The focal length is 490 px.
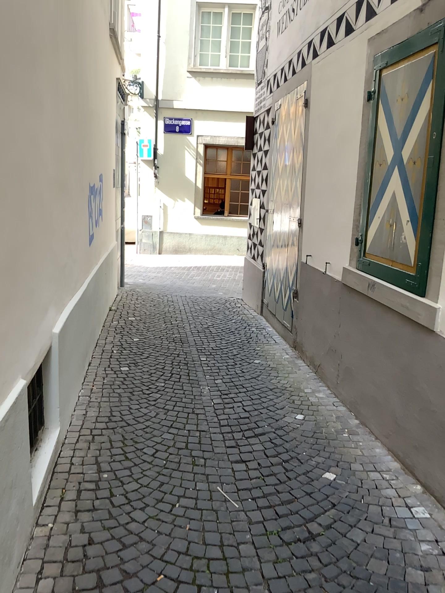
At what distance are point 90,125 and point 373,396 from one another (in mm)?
3325

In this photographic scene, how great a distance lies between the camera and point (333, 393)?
4113mm

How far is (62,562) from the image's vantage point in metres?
2.08

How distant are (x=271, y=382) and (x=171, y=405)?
1.02 meters

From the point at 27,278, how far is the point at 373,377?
2373 millimetres

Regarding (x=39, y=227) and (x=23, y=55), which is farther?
(x=39, y=227)

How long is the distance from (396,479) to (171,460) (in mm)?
1329

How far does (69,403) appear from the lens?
11.0 feet

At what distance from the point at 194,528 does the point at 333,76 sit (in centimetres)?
356

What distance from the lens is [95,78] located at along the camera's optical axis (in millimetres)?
4652

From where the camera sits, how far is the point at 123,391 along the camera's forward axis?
12.9 feet

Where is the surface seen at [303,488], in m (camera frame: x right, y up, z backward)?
(0.46, -1.12, -2.77)

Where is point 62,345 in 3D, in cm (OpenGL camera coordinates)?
(-99, -34, -306)

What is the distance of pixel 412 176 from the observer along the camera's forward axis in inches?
116

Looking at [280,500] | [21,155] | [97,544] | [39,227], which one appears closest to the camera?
[21,155]

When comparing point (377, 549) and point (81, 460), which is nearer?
point (377, 549)

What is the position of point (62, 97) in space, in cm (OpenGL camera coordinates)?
(-97, 118, -301)

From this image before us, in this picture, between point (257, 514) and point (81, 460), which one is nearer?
point (257, 514)

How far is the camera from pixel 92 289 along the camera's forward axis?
15.6 ft

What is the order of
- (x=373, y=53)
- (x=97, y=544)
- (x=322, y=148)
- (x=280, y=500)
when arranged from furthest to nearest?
1. (x=322, y=148)
2. (x=373, y=53)
3. (x=280, y=500)
4. (x=97, y=544)

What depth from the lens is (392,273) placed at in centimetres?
325

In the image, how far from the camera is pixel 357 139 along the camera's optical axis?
372cm

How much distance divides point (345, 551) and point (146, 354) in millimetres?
2973
